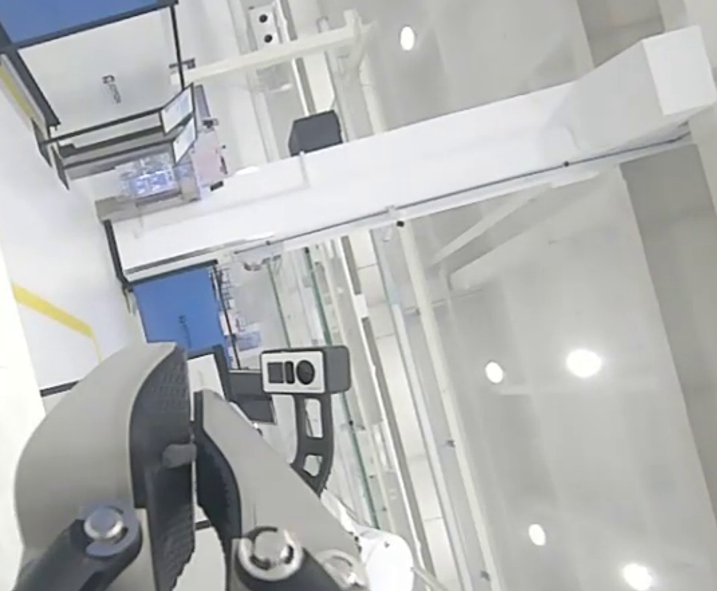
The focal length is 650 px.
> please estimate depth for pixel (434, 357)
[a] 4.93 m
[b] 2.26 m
a
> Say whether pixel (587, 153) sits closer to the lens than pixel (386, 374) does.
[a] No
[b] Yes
b
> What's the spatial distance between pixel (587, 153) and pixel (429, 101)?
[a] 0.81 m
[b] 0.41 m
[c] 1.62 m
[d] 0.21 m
c
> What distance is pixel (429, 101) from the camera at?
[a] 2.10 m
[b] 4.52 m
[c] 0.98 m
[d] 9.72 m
b
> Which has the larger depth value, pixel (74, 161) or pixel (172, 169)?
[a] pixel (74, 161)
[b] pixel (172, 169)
b
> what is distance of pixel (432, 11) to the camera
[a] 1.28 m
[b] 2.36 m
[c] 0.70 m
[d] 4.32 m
d
